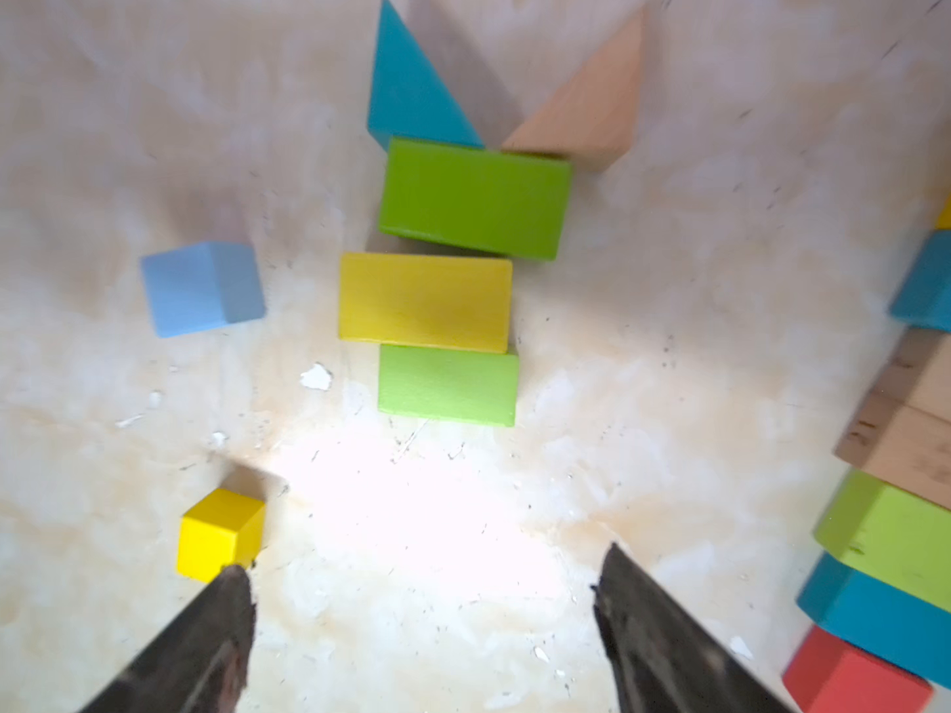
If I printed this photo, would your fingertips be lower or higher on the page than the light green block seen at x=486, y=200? lower
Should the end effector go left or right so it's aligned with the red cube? right
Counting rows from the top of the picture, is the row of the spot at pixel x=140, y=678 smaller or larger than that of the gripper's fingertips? larger
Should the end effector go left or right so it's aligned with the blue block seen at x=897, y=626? right
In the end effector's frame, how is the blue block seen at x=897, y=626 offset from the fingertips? 163 mm to the right, 65 mm down, 34 mm forward
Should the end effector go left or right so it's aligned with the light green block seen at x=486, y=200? right
